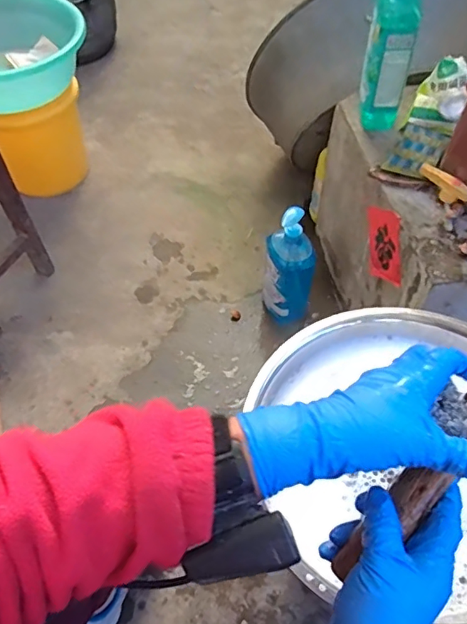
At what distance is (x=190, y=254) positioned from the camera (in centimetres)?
121.7

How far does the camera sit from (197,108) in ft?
5.152

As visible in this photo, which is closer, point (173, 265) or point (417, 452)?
point (417, 452)

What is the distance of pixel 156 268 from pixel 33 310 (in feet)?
0.969

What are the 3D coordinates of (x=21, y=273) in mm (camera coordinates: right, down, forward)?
(-500, -89, 1172)

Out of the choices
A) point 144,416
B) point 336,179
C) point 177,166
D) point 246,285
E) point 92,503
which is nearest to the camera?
point 92,503

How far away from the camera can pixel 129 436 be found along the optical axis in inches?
11.53

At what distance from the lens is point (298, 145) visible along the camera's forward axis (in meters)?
1.140

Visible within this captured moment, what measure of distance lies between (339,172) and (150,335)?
529mm

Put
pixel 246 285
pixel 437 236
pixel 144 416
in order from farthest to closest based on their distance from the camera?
1. pixel 246 285
2. pixel 437 236
3. pixel 144 416

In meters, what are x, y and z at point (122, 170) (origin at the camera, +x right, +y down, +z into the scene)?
(-0.303, -0.384, 1.374)

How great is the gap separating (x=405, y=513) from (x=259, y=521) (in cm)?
12.3

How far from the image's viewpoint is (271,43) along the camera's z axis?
106.8 centimetres

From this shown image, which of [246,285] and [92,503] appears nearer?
[92,503]

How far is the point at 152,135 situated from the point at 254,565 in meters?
1.366

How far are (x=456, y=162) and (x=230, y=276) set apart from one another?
0.550 m

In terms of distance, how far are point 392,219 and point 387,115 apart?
8.66 inches

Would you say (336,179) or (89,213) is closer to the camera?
(336,179)

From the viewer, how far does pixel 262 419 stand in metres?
0.314

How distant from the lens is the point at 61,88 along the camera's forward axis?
3.739 ft

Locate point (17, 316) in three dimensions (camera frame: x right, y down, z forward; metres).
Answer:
(-0.486, 0.011, 1.111)

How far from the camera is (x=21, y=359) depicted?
1.057 metres

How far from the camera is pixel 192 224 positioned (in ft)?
4.169
